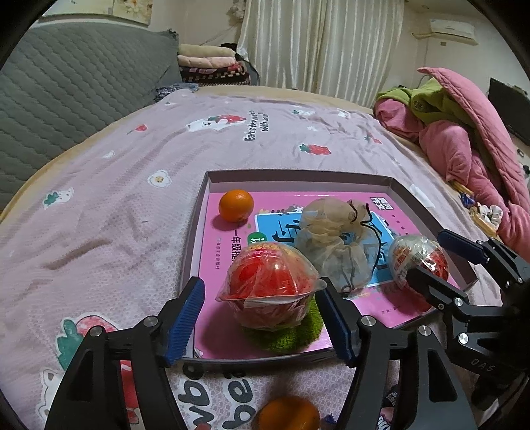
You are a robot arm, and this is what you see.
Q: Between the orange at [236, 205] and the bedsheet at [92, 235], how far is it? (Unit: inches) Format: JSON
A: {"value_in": 7.1}
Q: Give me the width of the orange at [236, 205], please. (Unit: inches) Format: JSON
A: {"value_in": 1.5}
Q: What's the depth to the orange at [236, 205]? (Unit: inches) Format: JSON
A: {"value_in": 8.2}
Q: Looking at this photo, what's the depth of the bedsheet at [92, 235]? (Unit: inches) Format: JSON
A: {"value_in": 7.2}
